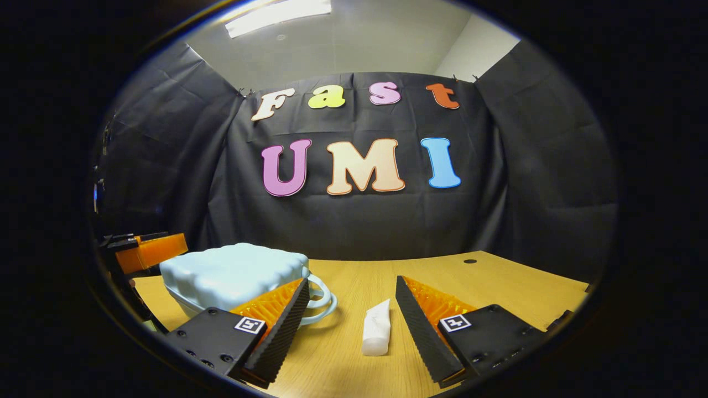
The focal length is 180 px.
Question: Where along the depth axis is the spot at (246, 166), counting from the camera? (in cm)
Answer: 86.4 cm

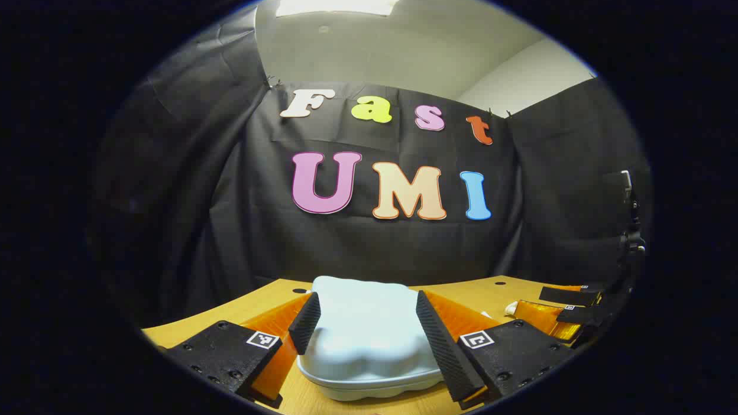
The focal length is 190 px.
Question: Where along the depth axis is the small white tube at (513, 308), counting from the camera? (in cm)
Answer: 29.0 cm

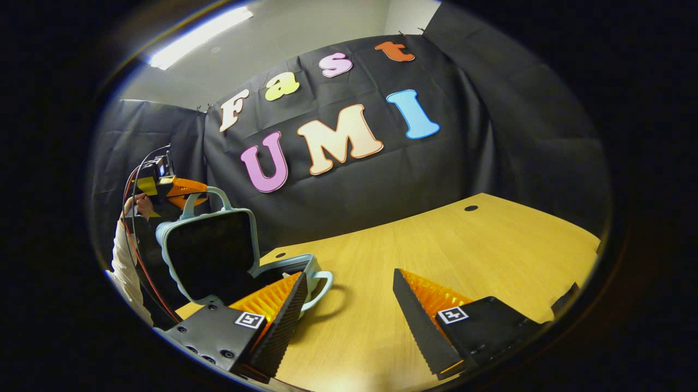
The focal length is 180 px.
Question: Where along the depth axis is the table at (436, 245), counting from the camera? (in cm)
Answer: 42.3 cm

